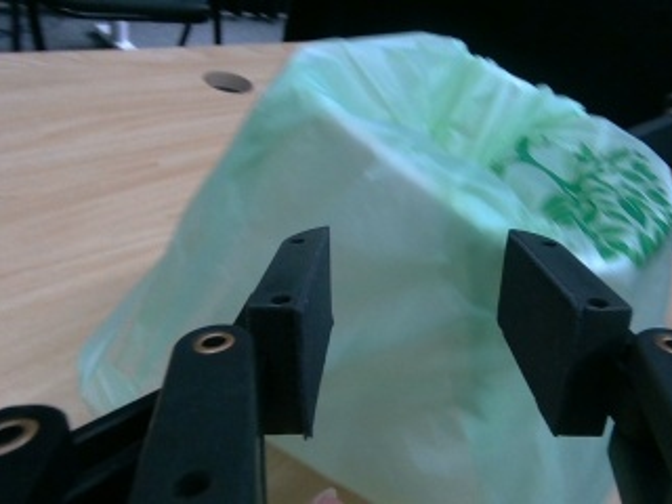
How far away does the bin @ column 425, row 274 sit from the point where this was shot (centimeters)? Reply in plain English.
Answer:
The bin @ column 425, row 274 appears at a camera distance of 13.1 centimeters.
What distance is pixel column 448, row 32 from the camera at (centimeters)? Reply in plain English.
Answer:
Seen from the camera, pixel column 448, row 32 lies at a depth of 134.1 centimeters.
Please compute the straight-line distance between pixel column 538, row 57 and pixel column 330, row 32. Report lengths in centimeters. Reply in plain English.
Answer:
A straight line from pixel column 538, row 57 to pixel column 330, row 32 would be 66.9 centimeters long.
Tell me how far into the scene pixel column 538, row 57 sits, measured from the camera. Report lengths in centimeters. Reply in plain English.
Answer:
Looking through the camera, pixel column 538, row 57 is about 119.7 centimeters away.
